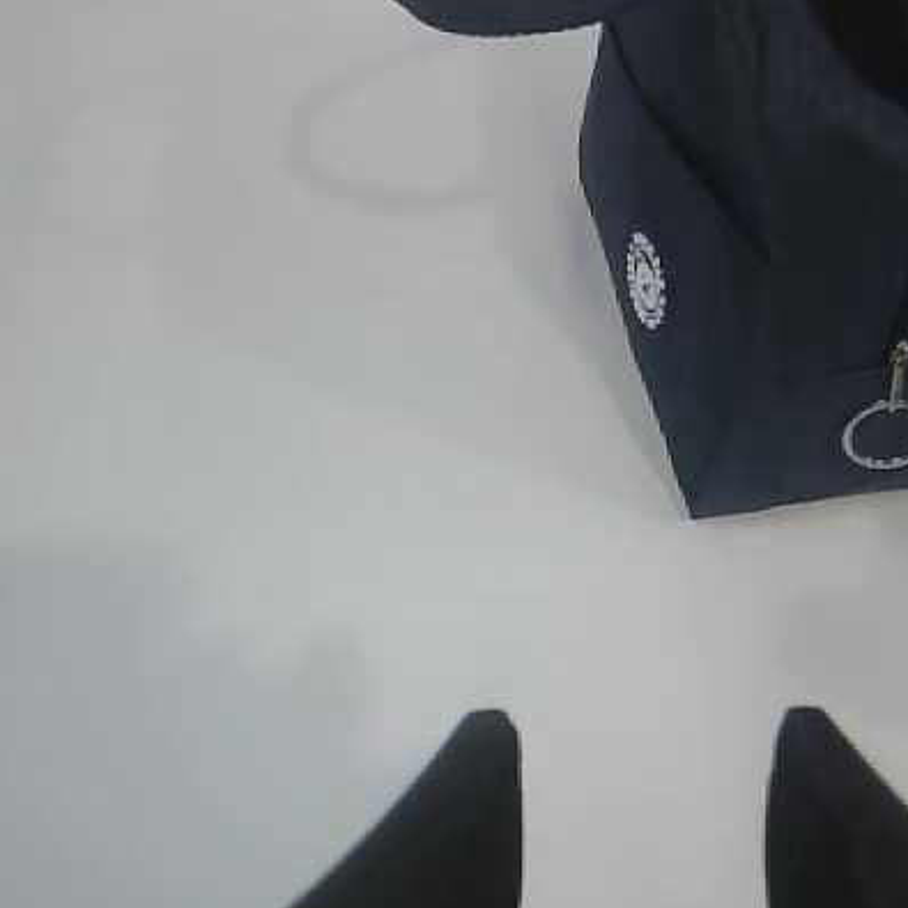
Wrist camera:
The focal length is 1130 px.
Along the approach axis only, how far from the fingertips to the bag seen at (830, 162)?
21.6 centimetres.
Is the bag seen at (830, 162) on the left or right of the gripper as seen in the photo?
Right.
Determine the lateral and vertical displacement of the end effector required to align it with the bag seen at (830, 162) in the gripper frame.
Right: 5.2 centimetres / up: 4.6 centimetres.
